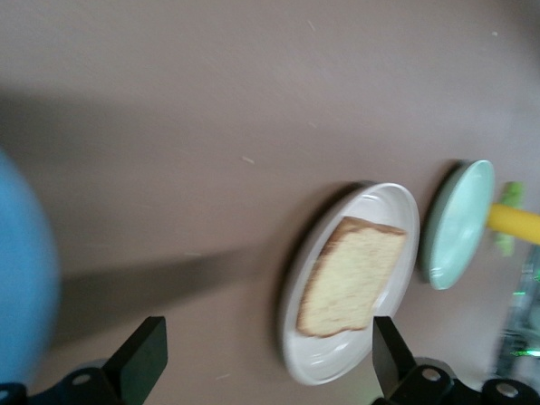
L/R offset to the blue plate @ (29, 271) from the tips?
Taken left-right from the claw, the blue plate @ (29, 271) is located 91 millimetres left.

L/R offset to the slice @ (351, 273) from the tips?
Taken left-right from the claw, the slice @ (351, 273) is located 62 millimetres right.

Would the gripper still be short of the slice @ (351, 273) after advancing 200 millimetres in the direction it points? True or false?
false

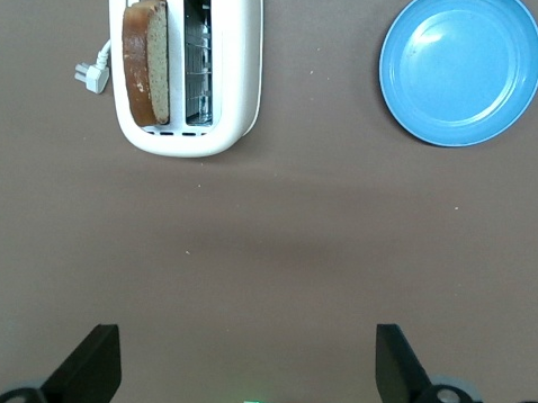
L/R offset to the slice @ (144, 18) from the tips?
Taken left-right from the claw, the slice @ (144, 18) is located 93 millimetres left.

Would the gripper still be short of the slice @ (144, 18) after advancing 110 millimetres in the direction it points? True or false?
true

